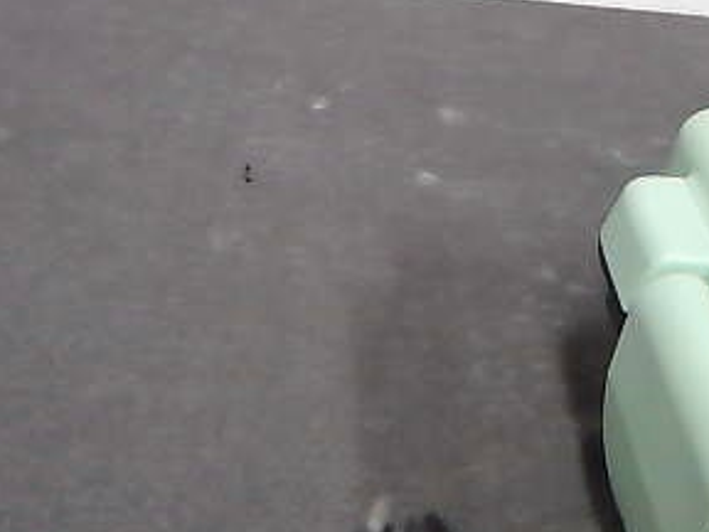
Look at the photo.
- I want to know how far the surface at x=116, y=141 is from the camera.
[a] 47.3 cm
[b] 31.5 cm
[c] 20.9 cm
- [a]
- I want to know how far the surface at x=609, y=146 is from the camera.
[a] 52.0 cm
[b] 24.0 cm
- [a]
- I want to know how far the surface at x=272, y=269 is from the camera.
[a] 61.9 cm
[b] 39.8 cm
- [b]
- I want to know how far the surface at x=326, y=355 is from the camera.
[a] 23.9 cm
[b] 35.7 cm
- [b]
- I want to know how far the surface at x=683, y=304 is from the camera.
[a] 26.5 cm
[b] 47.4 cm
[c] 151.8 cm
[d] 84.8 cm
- [a]
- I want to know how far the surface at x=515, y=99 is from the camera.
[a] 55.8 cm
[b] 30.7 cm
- [a]
